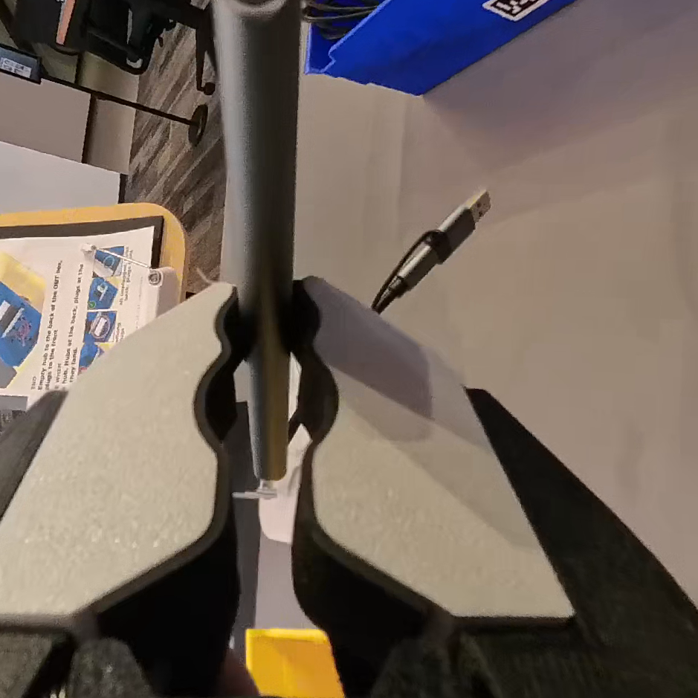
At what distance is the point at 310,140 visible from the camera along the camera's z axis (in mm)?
653

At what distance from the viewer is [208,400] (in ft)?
0.31

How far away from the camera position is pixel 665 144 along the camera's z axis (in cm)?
32.8

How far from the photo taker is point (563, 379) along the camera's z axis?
0.36 metres

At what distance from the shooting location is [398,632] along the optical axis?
0.07 metres

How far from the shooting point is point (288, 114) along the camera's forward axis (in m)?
0.07

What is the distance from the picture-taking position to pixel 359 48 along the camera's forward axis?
41.9cm
